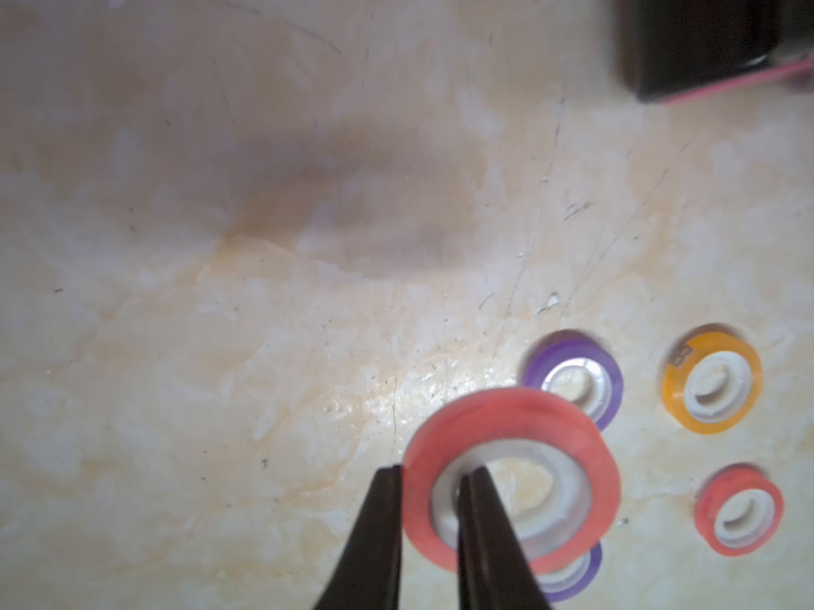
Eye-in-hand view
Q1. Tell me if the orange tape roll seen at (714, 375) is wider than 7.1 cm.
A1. no

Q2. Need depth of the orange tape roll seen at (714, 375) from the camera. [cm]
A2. 20.3 cm

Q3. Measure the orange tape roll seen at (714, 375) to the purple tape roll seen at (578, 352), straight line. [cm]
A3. 8.4 cm

